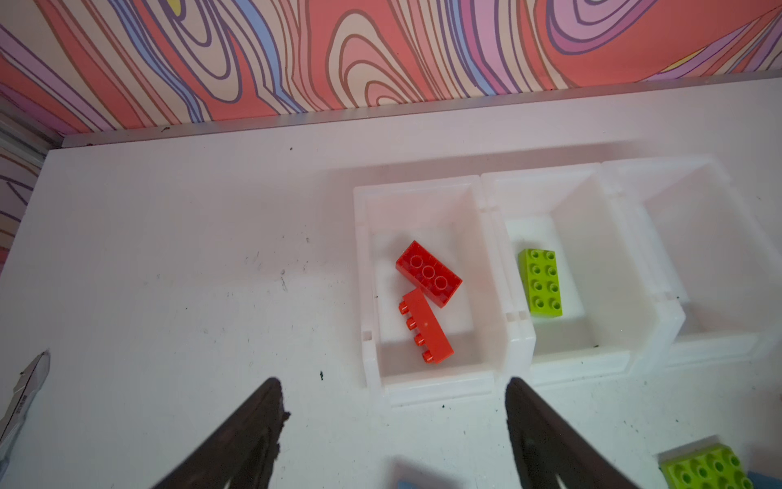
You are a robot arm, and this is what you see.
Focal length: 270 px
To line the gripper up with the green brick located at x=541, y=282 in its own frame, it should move 15 centimetres right and 7 centimetres down.
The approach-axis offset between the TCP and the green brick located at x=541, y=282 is 17 centimetres.
